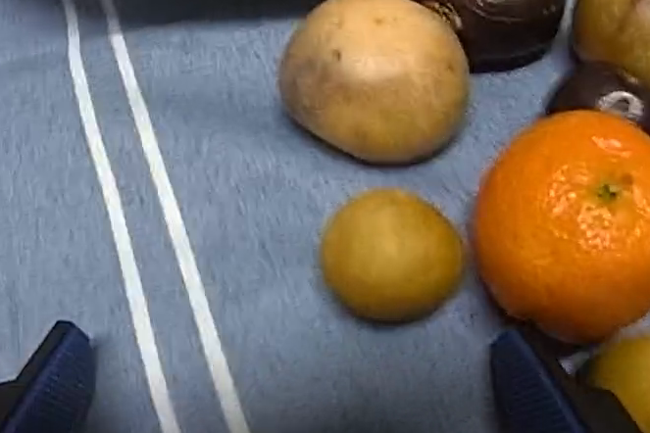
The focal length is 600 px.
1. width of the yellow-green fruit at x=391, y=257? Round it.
3 centimeters
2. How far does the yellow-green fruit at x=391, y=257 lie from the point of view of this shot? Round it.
11 centimeters
